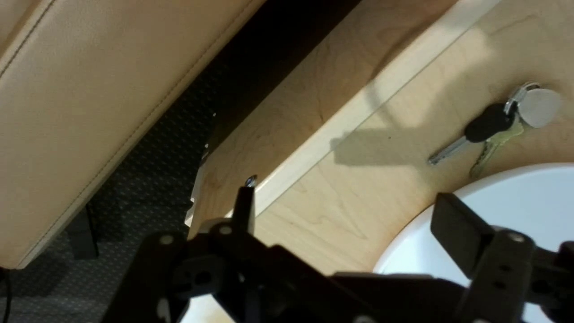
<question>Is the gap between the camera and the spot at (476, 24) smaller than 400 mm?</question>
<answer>Yes</answer>
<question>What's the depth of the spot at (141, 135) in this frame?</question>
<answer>Roughly 259 mm</answer>
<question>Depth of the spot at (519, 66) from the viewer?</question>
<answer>Roughly 221 mm</answer>
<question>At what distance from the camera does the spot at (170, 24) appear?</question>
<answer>Roughly 221 mm</answer>
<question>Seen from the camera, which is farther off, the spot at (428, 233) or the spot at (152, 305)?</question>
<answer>The spot at (428, 233)</answer>
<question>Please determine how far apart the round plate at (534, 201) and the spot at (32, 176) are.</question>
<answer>Roughly 397 mm</answer>
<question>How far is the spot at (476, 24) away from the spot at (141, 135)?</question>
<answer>Roughly 248 mm</answer>
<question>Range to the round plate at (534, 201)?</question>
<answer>Roughly 260 mm</answer>
